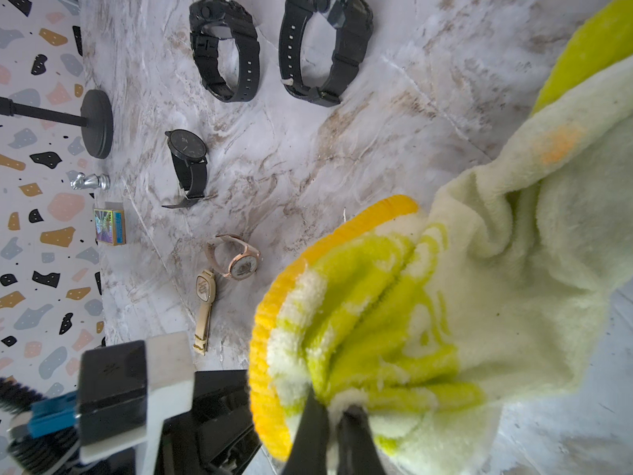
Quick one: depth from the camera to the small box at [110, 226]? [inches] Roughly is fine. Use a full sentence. The small box at [110, 226] is at a depth of 20 in.
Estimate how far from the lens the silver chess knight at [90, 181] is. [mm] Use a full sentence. From the viewpoint of this photo, the silver chess knight at [90, 181] is 513 mm away.
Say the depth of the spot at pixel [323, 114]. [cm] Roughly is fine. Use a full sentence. Seen from the camera, the spot at pixel [323, 114] lies at a depth of 23 cm.
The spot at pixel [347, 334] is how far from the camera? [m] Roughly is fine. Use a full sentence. From the viewpoint of this photo, the spot at pixel [347, 334] is 0.09 m away.
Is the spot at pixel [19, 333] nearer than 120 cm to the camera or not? yes
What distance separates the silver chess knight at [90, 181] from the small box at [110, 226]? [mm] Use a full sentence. A straight line from the silver chess knight at [90, 181] to the small box at [110, 226] would be 91 mm long.
